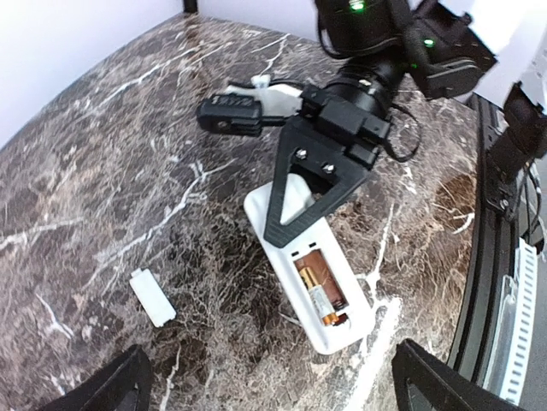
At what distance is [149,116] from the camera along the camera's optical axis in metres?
0.39

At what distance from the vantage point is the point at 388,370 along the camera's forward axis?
0.750ft

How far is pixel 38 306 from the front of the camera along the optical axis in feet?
0.78

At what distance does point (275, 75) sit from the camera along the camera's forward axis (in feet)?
1.47

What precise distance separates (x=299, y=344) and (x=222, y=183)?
0.625 ft

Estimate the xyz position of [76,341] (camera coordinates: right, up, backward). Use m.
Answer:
(-0.187, -0.132, -0.226)

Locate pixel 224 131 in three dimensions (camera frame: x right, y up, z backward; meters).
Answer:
(-0.035, 0.063, -0.241)

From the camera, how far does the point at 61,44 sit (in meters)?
0.41

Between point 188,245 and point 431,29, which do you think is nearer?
point 431,29

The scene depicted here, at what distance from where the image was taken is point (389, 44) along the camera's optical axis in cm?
18.7

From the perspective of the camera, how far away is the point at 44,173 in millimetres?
330

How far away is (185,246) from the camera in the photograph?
0.946 feet

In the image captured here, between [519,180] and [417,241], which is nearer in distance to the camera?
[417,241]

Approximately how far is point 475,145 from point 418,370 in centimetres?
46.6

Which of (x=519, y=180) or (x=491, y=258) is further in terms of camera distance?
(x=519, y=180)

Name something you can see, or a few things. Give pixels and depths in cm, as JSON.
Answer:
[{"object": "remote control", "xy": [333, 338], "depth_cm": 18.3}, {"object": "small white cover", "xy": [152, 296], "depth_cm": 25.6}]

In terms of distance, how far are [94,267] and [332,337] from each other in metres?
0.24

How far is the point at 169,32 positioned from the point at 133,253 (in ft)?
1.65
